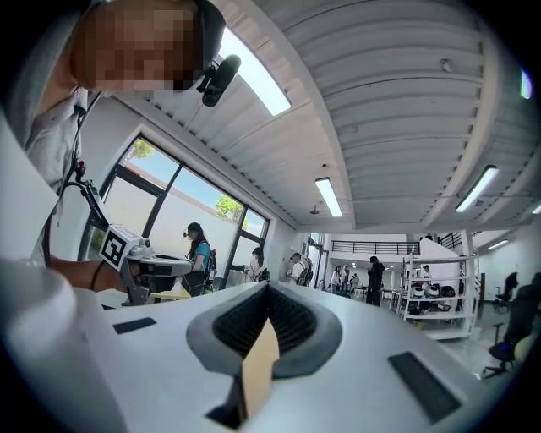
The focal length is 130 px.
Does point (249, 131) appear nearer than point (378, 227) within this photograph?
Yes

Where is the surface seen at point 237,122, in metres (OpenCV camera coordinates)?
(-0.413, -1.253, 1.417)

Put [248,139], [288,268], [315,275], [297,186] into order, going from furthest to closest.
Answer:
[315,275], [288,268], [297,186], [248,139]

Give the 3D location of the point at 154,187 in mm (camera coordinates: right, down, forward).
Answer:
(-1818, -491, 1590)

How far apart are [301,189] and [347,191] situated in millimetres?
893

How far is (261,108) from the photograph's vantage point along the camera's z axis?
119.4 centimetres

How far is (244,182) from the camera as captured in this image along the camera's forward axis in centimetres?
254.2

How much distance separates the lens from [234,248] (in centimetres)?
275.5

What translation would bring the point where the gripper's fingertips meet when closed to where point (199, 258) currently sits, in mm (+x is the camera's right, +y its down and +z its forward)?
(-885, 452, 1360)

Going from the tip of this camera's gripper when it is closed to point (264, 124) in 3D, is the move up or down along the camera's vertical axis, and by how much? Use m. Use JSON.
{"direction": "up", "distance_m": 1.222}

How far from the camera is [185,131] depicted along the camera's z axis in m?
1.598

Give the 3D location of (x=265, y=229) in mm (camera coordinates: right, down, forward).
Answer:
(-107, 312, 3554)

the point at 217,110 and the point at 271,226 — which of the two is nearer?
the point at 217,110

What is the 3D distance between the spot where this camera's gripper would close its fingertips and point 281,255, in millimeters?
2984

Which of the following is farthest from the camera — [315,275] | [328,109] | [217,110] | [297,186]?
[315,275]

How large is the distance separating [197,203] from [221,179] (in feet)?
2.065

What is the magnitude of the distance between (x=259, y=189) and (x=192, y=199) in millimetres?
1436

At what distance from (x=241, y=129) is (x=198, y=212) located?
1612mm

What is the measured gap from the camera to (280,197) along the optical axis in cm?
300.9

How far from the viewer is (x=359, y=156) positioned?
141.8 cm

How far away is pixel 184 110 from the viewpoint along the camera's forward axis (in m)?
1.277

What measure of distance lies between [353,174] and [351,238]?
383.0 cm

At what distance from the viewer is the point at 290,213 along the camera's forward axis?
368.5 centimetres

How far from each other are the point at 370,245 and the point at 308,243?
7.907ft

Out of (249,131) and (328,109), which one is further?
(249,131)

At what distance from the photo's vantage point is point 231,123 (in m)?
1.454

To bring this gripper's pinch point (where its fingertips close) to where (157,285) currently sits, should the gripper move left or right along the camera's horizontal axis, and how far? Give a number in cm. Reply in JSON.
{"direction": "left", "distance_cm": 23.5}
